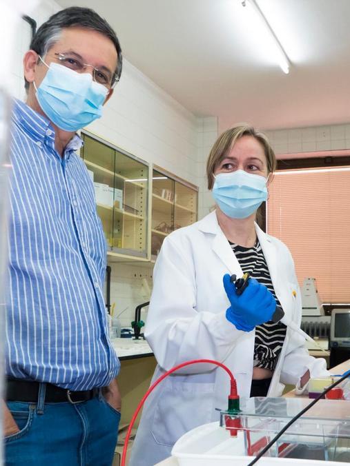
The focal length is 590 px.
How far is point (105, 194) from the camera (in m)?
3.705
